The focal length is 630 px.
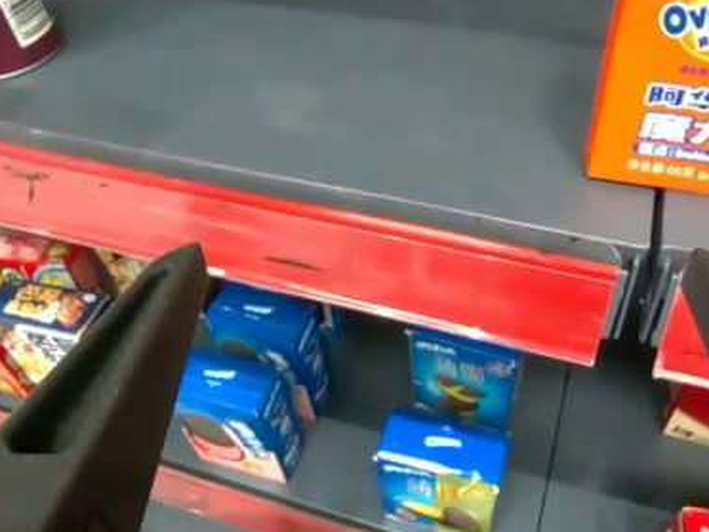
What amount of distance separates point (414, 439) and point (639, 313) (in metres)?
0.28

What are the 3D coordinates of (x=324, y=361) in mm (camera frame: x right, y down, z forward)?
(-27, 91, 601)

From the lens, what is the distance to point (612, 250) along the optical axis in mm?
215

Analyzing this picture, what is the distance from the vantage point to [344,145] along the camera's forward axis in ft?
0.90

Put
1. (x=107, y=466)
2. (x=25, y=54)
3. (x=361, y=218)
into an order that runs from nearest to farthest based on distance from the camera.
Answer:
(x=107, y=466), (x=361, y=218), (x=25, y=54)

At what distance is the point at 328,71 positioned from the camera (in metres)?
0.32

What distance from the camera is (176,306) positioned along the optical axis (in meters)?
0.11

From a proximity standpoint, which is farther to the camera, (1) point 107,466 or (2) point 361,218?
(2) point 361,218

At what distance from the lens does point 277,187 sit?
0.27m

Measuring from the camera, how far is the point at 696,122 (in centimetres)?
20.5

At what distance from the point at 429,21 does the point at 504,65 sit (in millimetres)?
59

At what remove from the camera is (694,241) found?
8.26 inches

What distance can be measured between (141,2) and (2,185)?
0.477 feet

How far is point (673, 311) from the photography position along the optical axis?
0.21 metres

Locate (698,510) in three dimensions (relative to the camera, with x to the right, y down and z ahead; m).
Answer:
(0.242, 0.172, 0.419)

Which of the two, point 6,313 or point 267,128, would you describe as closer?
point 267,128

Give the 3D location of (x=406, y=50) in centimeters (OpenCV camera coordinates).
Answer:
(2.7, -11.0, 32.3)

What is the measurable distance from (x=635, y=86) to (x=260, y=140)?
0.517 ft

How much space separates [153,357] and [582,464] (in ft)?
1.78

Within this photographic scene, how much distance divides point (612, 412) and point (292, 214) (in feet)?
1.50

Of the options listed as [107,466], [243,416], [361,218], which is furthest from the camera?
[243,416]

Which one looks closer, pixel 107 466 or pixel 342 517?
pixel 107 466

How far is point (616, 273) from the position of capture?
211 millimetres
